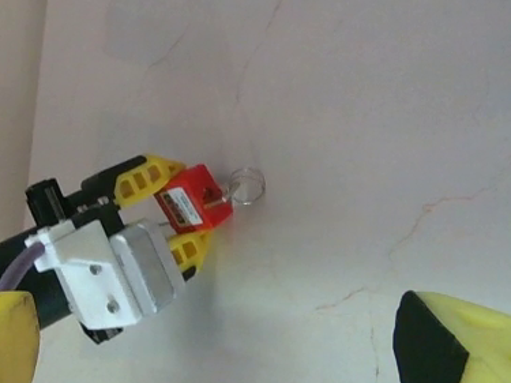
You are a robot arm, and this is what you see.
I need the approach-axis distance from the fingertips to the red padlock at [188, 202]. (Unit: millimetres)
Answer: 213
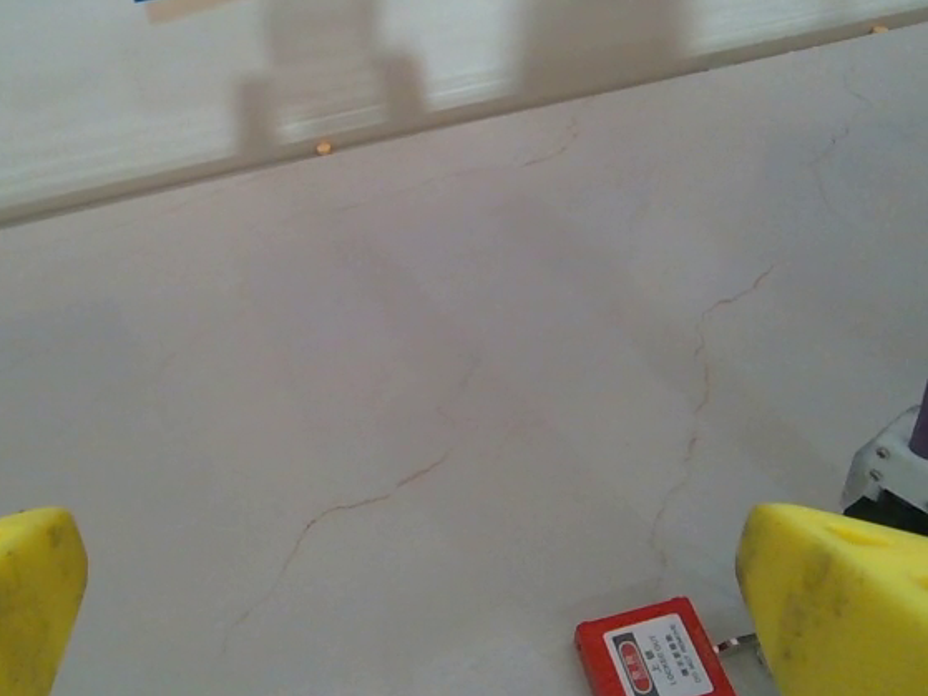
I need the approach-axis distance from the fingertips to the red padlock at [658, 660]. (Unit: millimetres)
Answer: 88
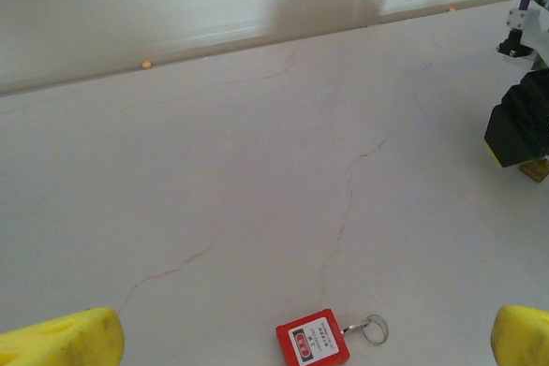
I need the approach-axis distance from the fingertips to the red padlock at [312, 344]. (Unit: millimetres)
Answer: 122
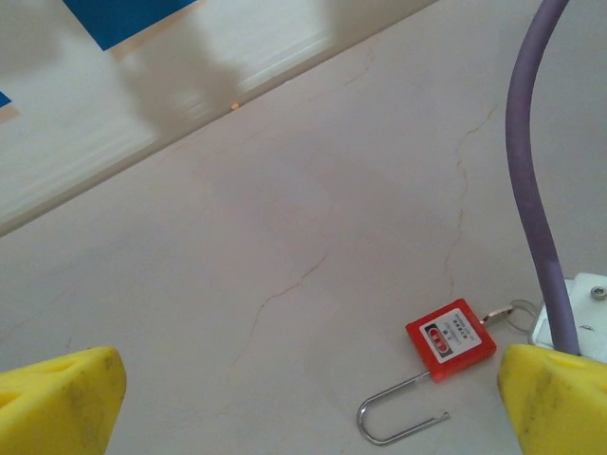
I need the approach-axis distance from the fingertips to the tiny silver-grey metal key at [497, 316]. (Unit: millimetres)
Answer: 140
